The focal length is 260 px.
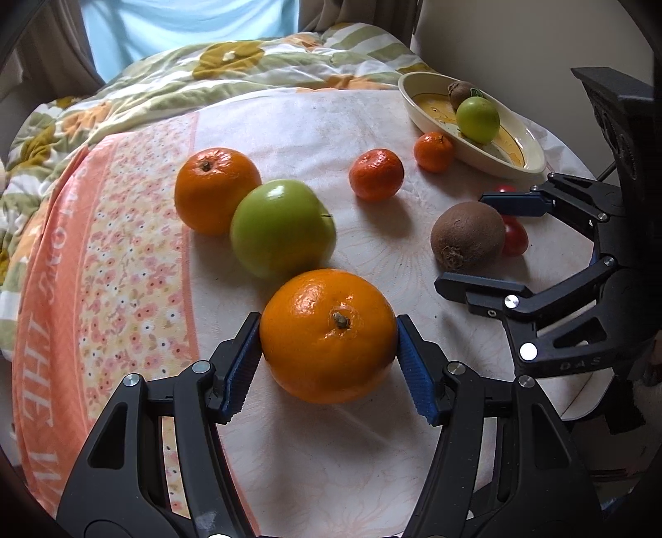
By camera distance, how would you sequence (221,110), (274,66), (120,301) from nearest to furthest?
(120,301) < (221,110) < (274,66)

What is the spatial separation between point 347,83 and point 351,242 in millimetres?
668

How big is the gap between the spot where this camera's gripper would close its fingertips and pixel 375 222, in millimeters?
77

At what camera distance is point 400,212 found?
0.180 metres

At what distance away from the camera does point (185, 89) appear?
54.4 centimetres

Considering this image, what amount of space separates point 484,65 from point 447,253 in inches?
43.28

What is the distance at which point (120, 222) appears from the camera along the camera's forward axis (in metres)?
0.155

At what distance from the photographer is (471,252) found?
5.23 inches

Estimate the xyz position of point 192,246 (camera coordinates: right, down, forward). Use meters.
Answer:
(-0.092, -0.005, 0.152)

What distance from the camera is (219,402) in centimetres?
6.2

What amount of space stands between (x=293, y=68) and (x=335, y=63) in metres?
0.140

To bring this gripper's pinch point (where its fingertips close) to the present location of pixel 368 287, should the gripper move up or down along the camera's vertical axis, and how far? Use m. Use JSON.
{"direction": "up", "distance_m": 0.020}

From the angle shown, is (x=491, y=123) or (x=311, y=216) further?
(x=491, y=123)

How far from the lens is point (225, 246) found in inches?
6.10

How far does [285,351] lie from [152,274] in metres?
0.118

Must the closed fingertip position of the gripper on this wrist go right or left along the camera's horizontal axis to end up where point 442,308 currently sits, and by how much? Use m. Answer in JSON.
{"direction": "right", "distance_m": 0.071}

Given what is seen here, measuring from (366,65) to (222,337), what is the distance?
2.733 feet

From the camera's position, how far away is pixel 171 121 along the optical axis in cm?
22.4

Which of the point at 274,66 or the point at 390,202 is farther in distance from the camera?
the point at 274,66

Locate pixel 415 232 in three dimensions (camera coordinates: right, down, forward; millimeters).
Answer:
(60, -14, 173)

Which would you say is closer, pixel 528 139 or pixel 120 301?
pixel 120 301

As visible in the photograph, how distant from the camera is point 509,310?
0.092 meters

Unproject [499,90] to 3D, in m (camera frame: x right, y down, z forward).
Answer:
(0.666, -0.642, 0.683)

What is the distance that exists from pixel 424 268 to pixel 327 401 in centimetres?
10.6

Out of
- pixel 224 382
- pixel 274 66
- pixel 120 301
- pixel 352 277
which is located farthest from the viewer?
pixel 274 66

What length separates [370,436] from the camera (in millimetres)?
109

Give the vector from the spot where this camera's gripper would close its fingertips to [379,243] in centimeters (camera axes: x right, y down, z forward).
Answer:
(3.3, -4.1, 3.5)
